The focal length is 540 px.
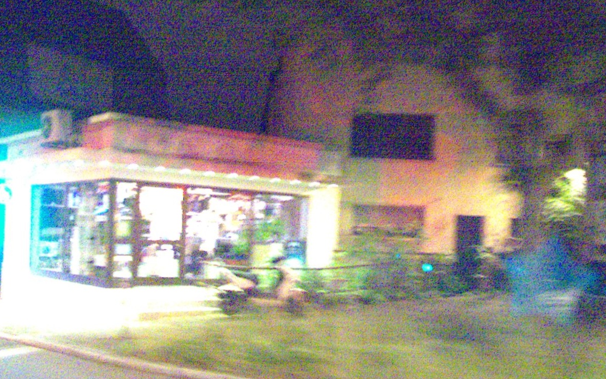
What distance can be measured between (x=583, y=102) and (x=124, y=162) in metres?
15.4

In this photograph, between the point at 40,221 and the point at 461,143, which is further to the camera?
the point at 461,143

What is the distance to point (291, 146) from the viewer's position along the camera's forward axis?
44.2 ft

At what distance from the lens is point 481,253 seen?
1348 cm

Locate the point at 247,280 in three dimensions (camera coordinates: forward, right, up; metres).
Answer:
(10.31, -1.07, -1.68)

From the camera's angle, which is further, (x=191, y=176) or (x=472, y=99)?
(x=191, y=176)

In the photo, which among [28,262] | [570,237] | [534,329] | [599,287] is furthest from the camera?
[570,237]

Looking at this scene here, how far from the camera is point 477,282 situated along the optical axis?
13.5 meters

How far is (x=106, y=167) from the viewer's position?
10.7m

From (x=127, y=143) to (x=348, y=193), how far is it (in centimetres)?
661

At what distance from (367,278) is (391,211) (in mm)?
3487

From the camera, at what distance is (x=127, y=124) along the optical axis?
36.3 feet

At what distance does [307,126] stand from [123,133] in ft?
19.3

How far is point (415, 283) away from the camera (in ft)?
43.0

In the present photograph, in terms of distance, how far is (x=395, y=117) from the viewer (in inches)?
709

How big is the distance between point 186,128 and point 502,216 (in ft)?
30.7

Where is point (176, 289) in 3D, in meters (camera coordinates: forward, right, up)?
(11.05, -2.64, -2.02)

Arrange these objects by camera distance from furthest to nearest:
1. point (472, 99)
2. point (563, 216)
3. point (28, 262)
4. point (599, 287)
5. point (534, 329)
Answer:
point (563, 216), point (28, 262), point (599, 287), point (472, 99), point (534, 329)

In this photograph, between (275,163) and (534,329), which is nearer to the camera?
(534,329)

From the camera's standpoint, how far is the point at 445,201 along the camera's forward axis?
1572 centimetres

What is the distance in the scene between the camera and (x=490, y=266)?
13.7 m

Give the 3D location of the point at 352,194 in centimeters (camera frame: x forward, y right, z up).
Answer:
(1542, 135, -15)

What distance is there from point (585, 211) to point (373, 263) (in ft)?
21.3
